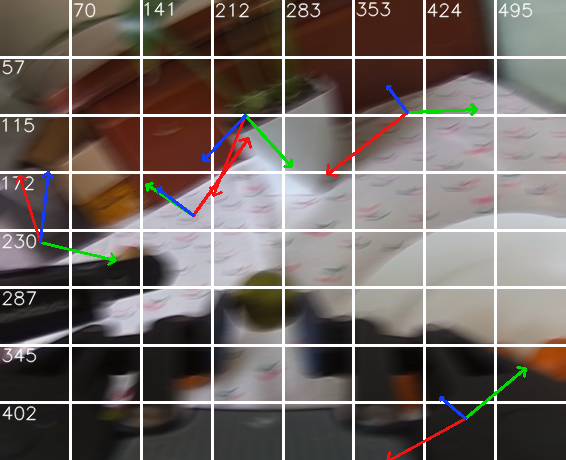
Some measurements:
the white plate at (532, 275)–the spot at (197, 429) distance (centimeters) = 21.2
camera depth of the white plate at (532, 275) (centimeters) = 19.6
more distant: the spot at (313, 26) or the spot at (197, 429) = spot at (313, 26)
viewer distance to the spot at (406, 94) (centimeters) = 40.9
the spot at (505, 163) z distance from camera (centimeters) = 27.3
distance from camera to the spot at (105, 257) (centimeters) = 40.3
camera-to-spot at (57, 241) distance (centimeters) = 54.5
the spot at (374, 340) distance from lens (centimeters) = 8.8
